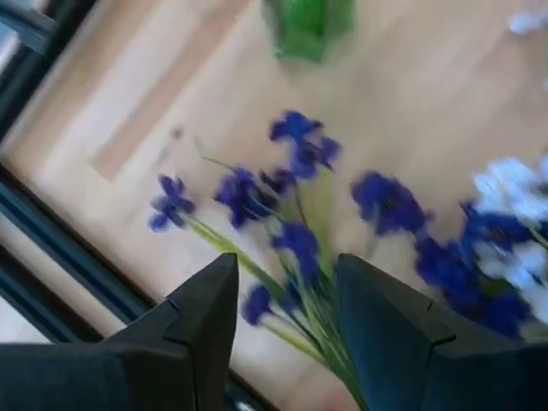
To be level with the purple flowers at pixel (298,243), the gripper must still advance 144mm.
In the photo, the purple flowers at pixel (298,243) is found to the right of the gripper.
